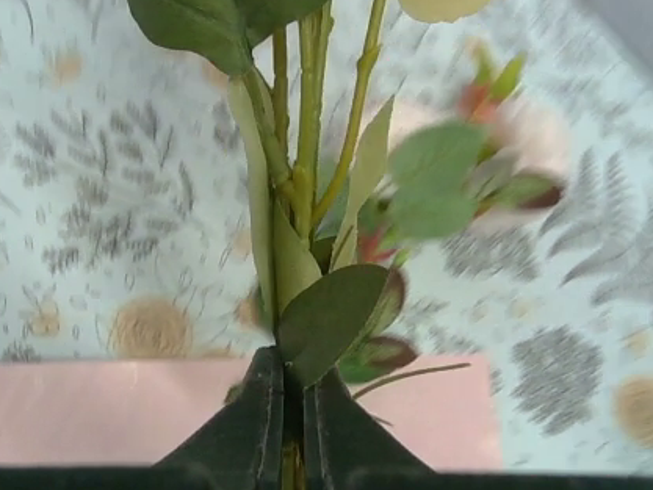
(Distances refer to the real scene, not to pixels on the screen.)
Measured point to point, the spot at (55, 190) and the spot at (418, 381) are 219 millimetres apart.
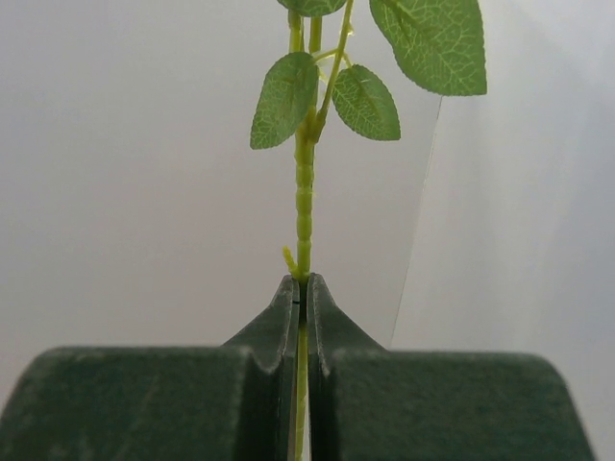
Measured point to point, the spot at (108, 247) and the spot at (38, 66) are 232 millimetres apart.
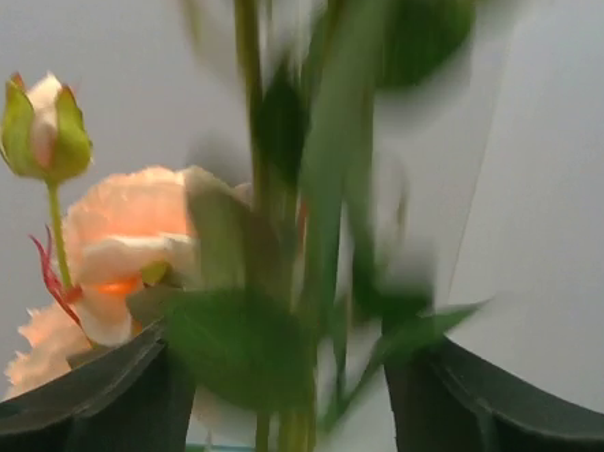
Measured point to point, the blurred green stems at (309, 266) and the bud at (43, 130) are 86 millimetres apart.
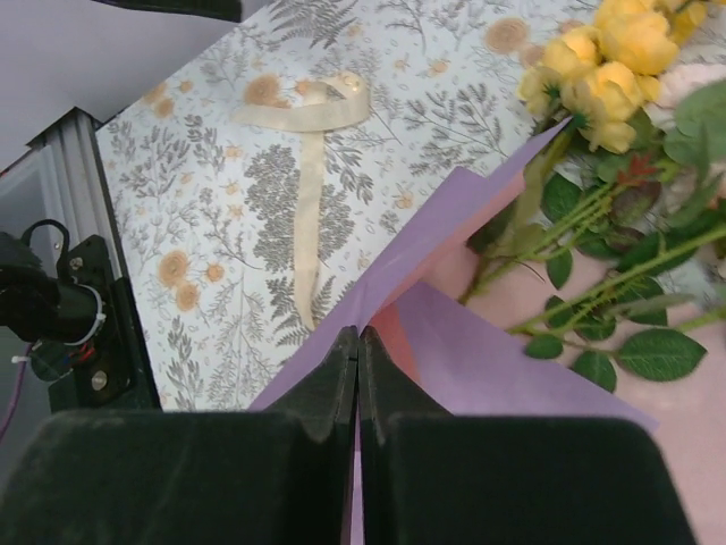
Measured point to point, the spot at (431, 124) and the purple paper at (533, 363) are 233 millimetres apart.
